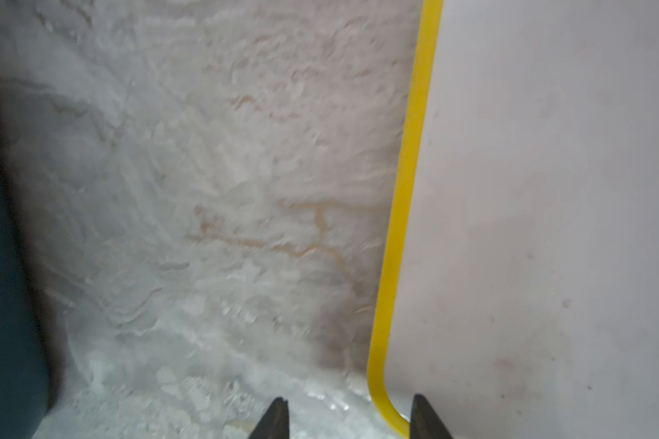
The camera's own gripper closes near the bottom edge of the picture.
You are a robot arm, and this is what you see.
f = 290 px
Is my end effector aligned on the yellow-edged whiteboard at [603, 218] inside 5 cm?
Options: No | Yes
No
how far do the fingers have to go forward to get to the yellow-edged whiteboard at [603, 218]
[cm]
1.5 cm
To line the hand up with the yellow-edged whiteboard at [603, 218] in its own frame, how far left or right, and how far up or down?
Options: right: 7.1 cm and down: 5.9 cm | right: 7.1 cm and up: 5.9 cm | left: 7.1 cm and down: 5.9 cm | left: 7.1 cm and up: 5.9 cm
right: 7.1 cm and up: 5.9 cm
